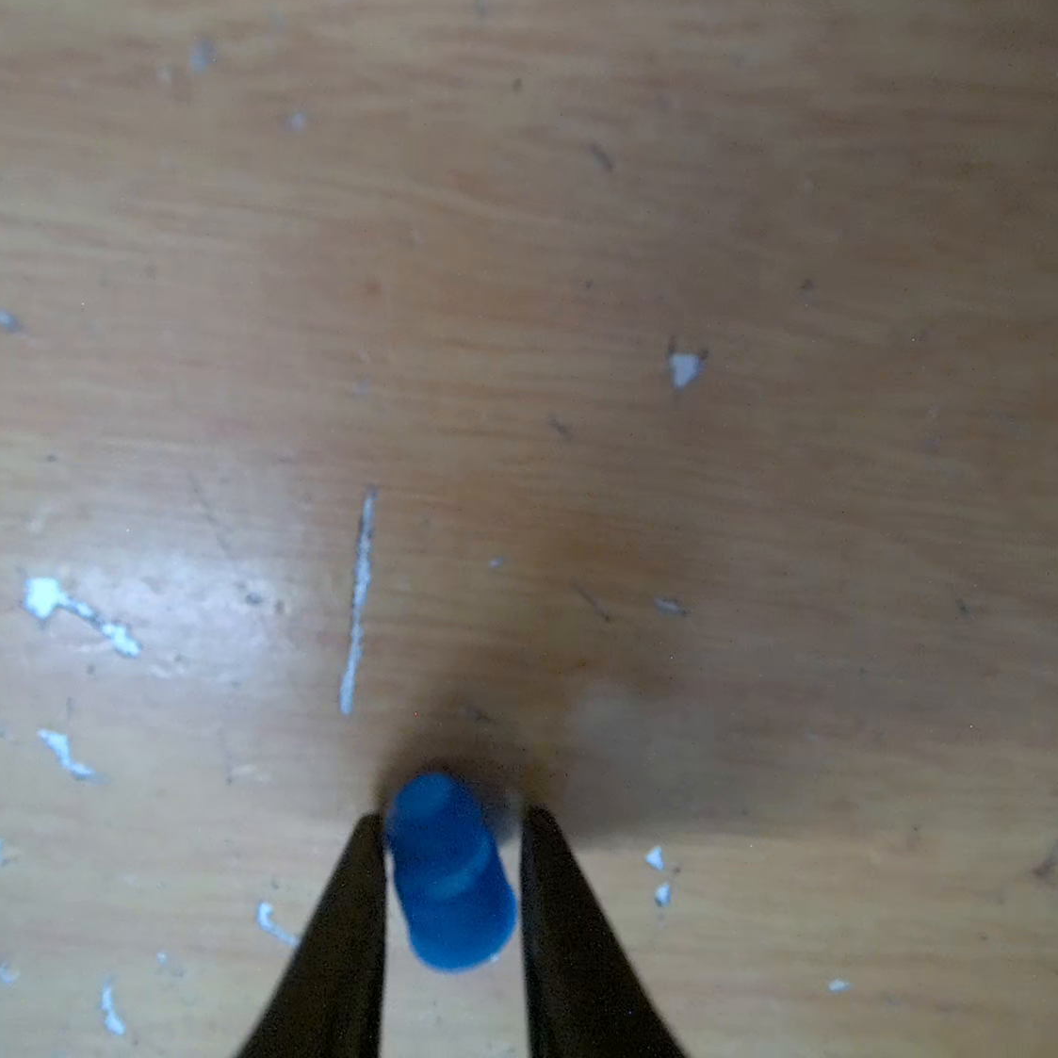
Q: Any idea how wide the smooth blue stopper is (millimeters)?
A: 14mm
Q: What's the camera depth reading for the smooth blue stopper?
A: 37mm
B: 25mm
C: 80mm
D: 54mm
A: C
